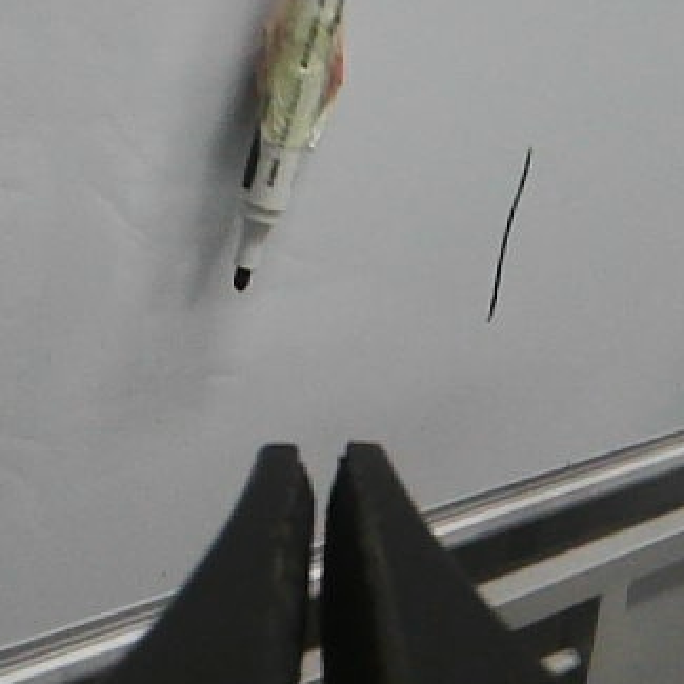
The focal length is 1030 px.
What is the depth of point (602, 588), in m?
0.48
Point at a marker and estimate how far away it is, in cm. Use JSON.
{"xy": [299, 76], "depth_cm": 29.2}
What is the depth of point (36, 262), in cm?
28.2
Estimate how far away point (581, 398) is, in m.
0.44
